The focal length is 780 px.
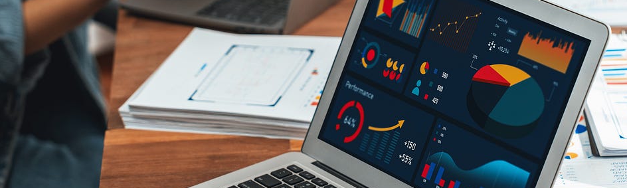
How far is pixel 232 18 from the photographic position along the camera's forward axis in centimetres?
131

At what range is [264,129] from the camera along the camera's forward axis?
104cm

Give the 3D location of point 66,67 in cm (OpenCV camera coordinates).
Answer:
(-47, -5, 154)

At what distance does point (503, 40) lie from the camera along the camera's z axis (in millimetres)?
750

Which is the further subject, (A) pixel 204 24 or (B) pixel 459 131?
(A) pixel 204 24

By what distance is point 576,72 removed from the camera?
695 mm

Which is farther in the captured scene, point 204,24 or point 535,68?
point 204,24

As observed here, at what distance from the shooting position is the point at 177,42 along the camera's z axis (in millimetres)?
1297

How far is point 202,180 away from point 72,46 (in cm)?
69

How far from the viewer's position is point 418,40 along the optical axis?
0.82 metres

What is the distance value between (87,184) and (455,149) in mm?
782

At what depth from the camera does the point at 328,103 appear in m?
0.90

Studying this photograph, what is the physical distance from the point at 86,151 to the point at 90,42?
4.87 ft

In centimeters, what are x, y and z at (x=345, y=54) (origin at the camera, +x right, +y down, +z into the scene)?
(4, -5, 89)

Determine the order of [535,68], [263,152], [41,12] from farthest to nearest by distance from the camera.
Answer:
[41,12], [263,152], [535,68]

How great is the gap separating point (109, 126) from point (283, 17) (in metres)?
0.35

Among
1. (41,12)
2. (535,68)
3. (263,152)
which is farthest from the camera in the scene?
(41,12)

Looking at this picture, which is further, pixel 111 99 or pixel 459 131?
pixel 111 99

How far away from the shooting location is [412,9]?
0.83 meters

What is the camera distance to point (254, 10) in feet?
4.38

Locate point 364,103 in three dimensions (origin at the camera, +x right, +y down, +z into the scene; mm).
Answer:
(56, 10, 864)

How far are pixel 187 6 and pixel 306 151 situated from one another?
546mm

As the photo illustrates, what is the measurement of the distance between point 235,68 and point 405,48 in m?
0.39
